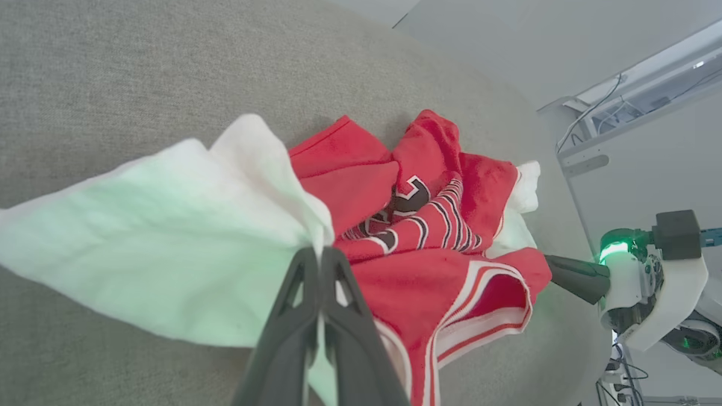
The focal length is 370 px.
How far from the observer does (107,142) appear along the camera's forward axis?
17.8 centimetres

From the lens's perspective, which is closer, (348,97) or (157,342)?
(157,342)

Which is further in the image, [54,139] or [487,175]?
[487,175]

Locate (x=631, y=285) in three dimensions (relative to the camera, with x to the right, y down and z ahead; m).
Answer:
(0.262, 0.080, 0.380)

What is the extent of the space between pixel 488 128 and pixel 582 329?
291mm

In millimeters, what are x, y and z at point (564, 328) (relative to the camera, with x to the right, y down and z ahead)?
(246, 153, 472)

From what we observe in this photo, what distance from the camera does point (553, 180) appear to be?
0.57m

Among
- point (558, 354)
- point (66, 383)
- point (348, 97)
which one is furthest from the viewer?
point (558, 354)

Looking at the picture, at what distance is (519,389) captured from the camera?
14.79 inches

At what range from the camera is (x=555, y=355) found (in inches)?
17.44

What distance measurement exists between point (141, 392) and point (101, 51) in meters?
0.18

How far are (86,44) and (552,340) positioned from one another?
51.5cm

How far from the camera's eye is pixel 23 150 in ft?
0.50

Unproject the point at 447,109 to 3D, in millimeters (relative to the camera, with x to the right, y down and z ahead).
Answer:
(95, -105, 421)

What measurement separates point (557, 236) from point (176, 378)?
1.617ft

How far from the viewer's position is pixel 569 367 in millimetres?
459

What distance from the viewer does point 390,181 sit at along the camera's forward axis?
26.1 centimetres

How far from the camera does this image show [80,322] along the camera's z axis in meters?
0.15

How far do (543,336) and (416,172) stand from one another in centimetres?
27.6

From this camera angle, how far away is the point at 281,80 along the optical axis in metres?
0.27

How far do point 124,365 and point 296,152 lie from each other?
0.15 m

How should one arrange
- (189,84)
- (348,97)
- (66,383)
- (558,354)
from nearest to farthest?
(66,383) → (189,84) → (348,97) → (558,354)

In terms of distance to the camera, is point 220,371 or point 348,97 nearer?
point 220,371
